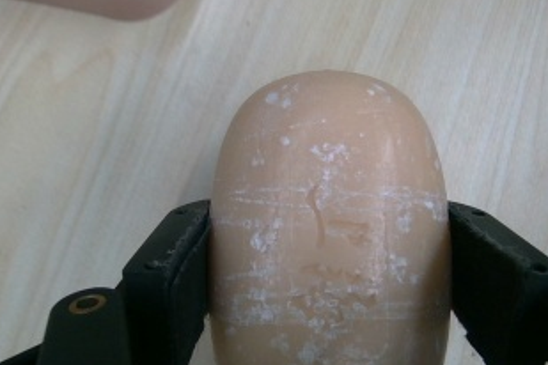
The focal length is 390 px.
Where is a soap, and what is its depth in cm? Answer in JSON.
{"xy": [330, 234], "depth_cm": 7.5}
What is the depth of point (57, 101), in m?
0.140
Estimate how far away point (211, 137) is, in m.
0.141
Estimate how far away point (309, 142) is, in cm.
7.9
